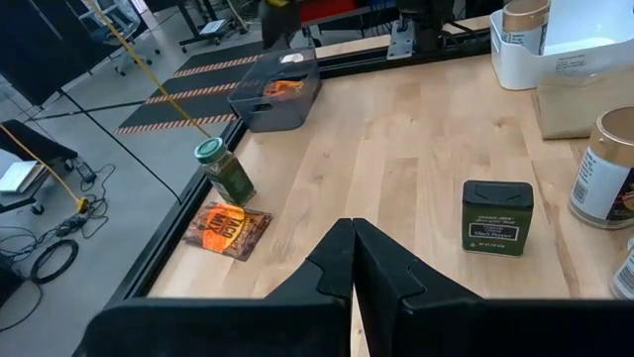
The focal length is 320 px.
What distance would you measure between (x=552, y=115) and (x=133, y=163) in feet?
9.384

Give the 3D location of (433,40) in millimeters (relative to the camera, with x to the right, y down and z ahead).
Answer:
(225, -280, 632)

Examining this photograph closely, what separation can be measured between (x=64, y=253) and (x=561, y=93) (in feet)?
8.454

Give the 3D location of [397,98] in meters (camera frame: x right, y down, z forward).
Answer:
(0.145, -0.154, 0.597)

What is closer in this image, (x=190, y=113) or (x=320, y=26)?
(x=190, y=113)

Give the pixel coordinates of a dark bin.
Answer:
(275, 94)

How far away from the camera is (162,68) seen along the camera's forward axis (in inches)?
164.69

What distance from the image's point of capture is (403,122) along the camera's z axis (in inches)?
21.40

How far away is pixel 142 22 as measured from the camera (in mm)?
4919

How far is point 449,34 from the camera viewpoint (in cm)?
66.2

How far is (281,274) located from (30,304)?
7.158ft

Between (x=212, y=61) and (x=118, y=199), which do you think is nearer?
(x=118, y=199)

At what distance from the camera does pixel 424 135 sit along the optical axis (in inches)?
19.91

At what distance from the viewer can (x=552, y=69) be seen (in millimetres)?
476

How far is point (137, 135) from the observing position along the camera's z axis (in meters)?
2.974

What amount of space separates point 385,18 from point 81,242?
2.712 meters

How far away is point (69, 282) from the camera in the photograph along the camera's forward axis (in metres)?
1.825

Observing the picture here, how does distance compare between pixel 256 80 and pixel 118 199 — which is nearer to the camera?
pixel 256 80
